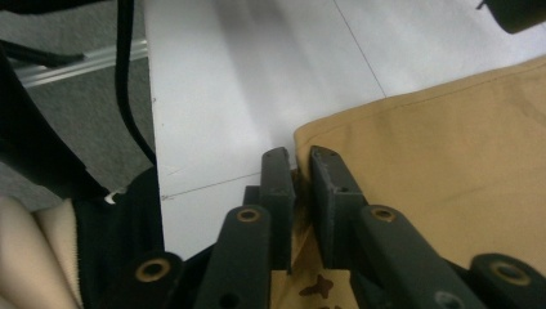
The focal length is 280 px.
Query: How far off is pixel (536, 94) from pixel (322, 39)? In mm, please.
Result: About 95 mm apart.
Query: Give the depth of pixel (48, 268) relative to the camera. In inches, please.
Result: Looks like 7.2 in.
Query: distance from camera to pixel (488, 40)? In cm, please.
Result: 13.9 cm.
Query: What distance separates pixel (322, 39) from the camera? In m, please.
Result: 0.144 m.
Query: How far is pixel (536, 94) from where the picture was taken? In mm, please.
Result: Around 115 mm.
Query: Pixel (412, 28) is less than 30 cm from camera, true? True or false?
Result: true
